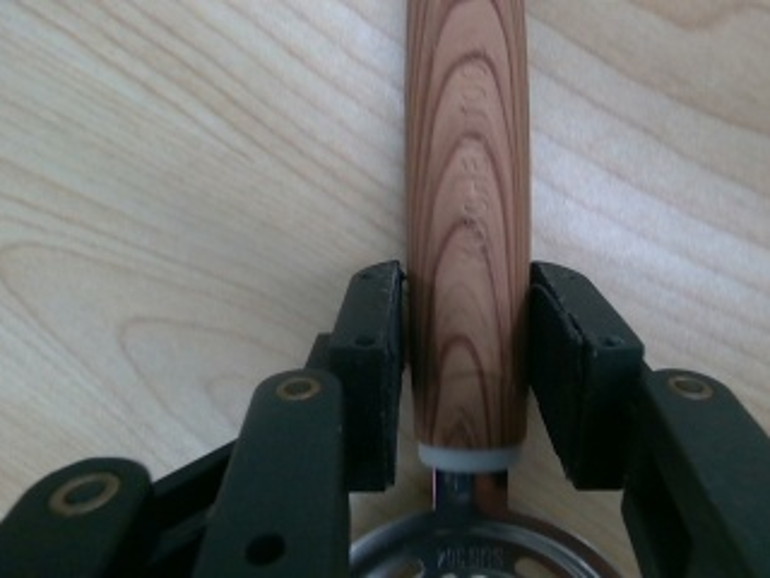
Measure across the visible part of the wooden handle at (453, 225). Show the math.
Physical span ≈ 2.0 cm
Edges: (410, 225), (528, 225)
Apparent span = 528 - 410 = 118 px
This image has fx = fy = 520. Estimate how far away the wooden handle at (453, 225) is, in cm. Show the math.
Distance from the camera = focal length × physical span / apparent span = 520 × 2.0 / 118 = 8.8 cm
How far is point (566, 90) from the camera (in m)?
0.11
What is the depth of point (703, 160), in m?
0.11
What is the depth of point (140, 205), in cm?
10.8
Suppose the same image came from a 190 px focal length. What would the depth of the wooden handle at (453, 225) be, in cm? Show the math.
Distance from the camera = focal length × physical span / apparent span = 190 × 2.0 / 118 = 3.2 cm
